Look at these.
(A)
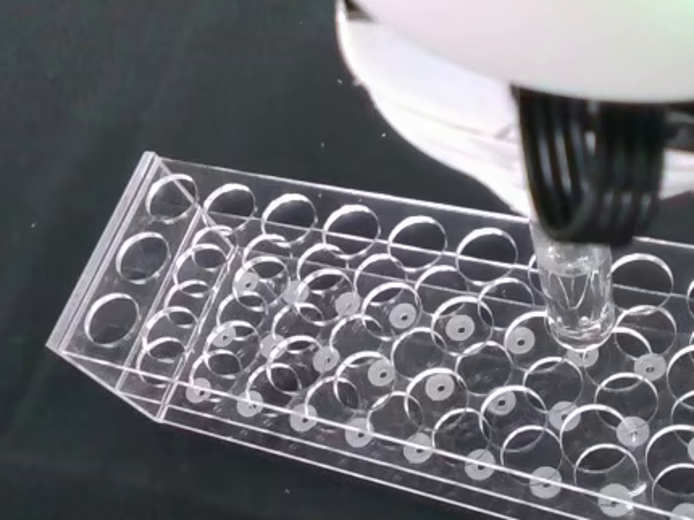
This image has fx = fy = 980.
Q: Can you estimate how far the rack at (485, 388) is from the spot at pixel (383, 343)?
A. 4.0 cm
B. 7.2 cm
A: A.
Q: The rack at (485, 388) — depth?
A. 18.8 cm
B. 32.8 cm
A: B.
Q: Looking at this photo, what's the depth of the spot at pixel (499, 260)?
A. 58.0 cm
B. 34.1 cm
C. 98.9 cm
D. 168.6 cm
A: B.
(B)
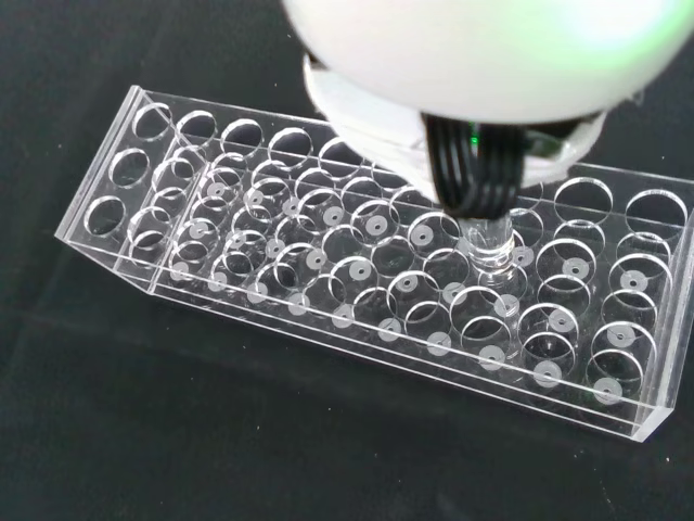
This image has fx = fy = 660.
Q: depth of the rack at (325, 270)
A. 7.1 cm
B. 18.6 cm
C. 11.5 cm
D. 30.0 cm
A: D.
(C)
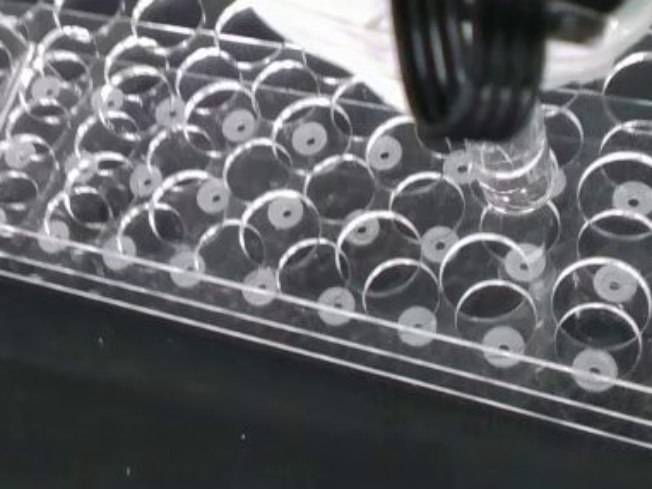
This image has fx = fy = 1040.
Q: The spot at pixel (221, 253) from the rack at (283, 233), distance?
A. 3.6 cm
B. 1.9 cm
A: B.
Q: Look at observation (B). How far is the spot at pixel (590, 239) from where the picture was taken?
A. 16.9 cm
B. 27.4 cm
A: B.
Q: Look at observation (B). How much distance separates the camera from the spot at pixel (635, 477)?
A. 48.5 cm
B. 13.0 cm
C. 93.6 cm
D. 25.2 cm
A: D.
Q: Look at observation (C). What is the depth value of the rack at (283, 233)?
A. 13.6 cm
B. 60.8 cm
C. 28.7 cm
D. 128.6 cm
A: C.
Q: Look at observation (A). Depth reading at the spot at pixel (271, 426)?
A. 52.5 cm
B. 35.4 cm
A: B.
